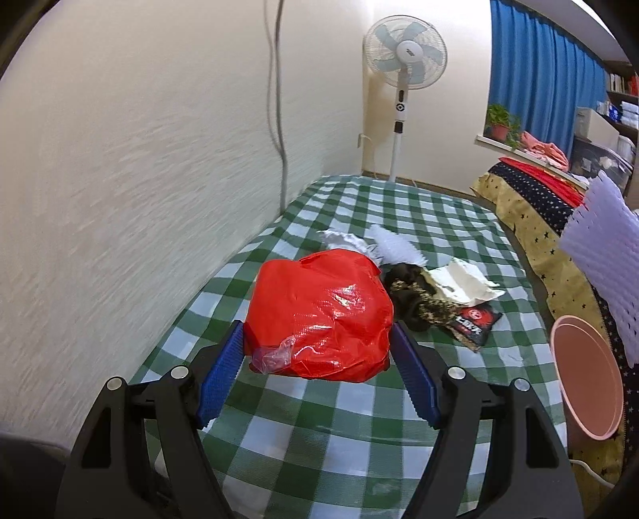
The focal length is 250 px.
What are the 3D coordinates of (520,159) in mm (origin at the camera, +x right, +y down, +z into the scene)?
(1371, -692, 1152)

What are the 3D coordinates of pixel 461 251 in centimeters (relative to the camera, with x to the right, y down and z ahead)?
(24.0, -1.6, 37.1)

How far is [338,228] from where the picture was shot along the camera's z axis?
0.41 m

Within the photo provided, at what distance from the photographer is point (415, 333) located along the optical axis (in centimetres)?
24.9

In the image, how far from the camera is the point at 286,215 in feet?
1.35

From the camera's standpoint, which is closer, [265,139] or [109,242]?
[109,242]

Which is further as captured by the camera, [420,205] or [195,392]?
[420,205]

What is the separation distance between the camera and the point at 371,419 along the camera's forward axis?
0.17 metres

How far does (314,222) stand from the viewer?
1.352 feet

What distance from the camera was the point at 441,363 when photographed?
7.8 cm

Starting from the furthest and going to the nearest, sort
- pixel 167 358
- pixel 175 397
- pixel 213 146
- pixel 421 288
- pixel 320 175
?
pixel 320 175
pixel 421 288
pixel 213 146
pixel 167 358
pixel 175 397

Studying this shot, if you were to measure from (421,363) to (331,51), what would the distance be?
28.10 inches

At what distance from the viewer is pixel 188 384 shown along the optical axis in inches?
2.57

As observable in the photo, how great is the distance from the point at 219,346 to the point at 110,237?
14.1 centimetres

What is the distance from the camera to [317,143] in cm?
56.8

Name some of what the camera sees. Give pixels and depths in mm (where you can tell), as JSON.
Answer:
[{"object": "sleeve", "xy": [603, 248]}, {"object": "dark patterned wrapper", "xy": [423, 304], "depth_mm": 249}, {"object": "crumpled red plastic bag", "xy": [319, 315], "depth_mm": 102}, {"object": "black packet", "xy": [475, 323], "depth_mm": 251}, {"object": "green checked table", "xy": [303, 431], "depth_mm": 157}]

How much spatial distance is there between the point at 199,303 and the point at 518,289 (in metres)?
0.45

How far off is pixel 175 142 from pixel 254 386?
0.23 m
